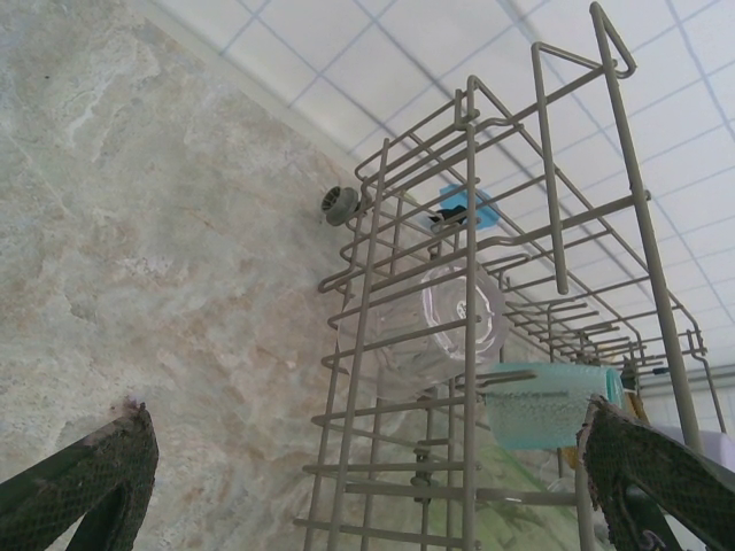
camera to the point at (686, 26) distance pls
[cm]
Roughly 34.0 cm
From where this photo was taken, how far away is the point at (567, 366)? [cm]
Roughly 36.9 cm
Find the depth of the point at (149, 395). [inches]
Roughly 10.2 in
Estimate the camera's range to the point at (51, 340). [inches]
Roughly 9.2 in
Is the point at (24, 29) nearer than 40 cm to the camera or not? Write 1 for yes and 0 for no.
1
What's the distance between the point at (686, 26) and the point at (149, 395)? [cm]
Roughly 45.8 cm
